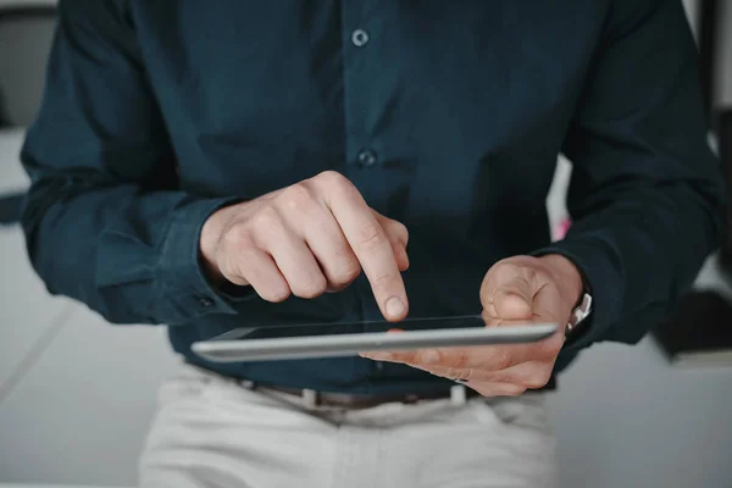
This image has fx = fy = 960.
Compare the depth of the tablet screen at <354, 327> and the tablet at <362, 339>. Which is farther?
The tablet screen
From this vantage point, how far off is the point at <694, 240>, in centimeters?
87.4 centimeters
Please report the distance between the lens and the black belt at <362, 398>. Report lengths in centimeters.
89.0 centimeters
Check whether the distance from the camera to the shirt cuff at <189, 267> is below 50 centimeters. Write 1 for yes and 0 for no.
0
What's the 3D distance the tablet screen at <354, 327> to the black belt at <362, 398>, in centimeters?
17.5 centimeters
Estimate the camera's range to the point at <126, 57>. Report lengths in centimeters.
88.8 centimeters
